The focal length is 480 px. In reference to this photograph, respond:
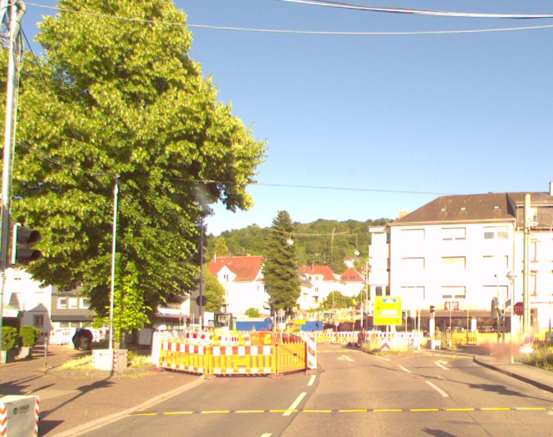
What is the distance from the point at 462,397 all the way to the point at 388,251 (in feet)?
136

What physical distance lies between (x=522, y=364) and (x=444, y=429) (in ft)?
40.2

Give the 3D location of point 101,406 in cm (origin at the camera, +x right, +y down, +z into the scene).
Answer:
(-346, 377, 1019)

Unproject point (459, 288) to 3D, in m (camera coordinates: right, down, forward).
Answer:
(18.42, 6.56, 45.42)

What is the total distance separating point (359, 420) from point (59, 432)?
463 cm

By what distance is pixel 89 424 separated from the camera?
8.30 metres

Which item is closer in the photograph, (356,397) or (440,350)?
(356,397)

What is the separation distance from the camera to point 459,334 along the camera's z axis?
38.6 meters

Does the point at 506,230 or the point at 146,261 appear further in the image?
the point at 506,230

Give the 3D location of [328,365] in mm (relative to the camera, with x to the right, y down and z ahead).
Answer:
(2083, 5863, 18931)

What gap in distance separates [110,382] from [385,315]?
17864 mm

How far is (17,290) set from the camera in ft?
235

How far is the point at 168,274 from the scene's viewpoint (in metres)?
18.2

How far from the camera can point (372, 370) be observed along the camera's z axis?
1624 centimetres

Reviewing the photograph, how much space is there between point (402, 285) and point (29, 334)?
3371 cm

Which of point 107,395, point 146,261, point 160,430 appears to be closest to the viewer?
point 160,430

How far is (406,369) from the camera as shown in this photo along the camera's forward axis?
54.5ft

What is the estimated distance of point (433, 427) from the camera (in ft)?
21.0

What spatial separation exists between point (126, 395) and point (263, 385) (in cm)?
339

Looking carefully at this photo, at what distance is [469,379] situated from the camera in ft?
41.0

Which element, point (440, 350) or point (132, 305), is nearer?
point (132, 305)

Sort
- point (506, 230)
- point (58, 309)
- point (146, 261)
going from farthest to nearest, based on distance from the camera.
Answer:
point (58, 309) > point (506, 230) > point (146, 261)

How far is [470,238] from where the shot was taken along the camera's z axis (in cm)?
4587
